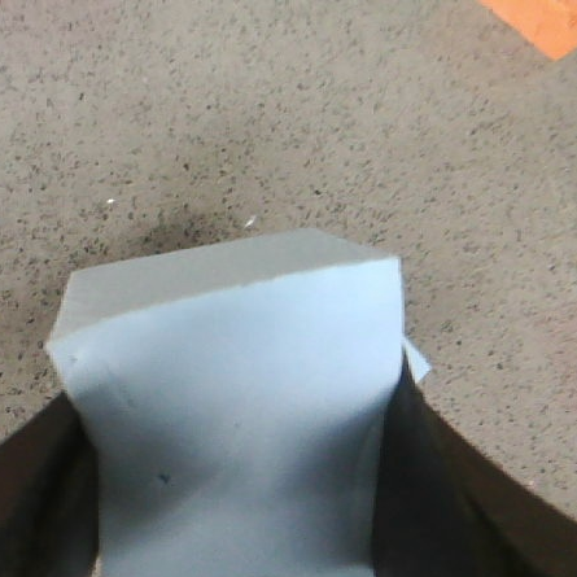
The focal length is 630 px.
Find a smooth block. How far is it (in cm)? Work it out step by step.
Location: (230, 370)
Opposite edges: (96, 446), (384, 408)
Size in the image = sqrt((384 - 96)^2 + (446 - 408)^2) = 290 px
Real size: about 4.9 cm
Distance from the camera = focal length * real size / size in the image = 630 * 4.9 / 290 = 10.6 cm
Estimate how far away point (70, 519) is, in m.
0.092
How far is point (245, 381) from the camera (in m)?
0.103
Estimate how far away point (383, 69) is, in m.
0.309
